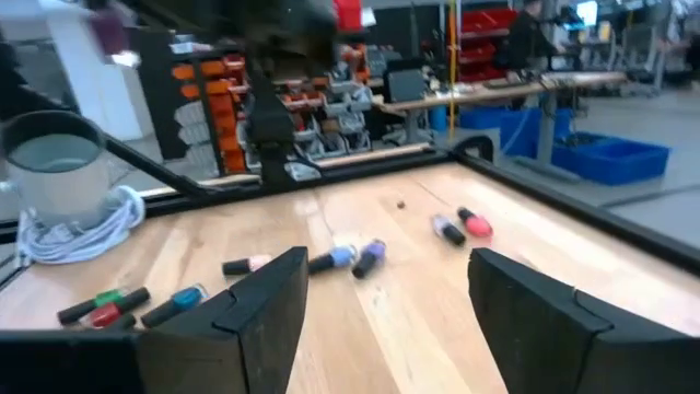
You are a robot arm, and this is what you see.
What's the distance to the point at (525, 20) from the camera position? I'd say 342 centimetres.
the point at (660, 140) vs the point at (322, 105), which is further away That would be the point at (660, 140).
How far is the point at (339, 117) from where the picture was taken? The camera is 220 centimetres from the point at (339, 117).
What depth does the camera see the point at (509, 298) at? I'd estimate 8 centimetres.
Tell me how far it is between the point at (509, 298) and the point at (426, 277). Around 30 centimetres.
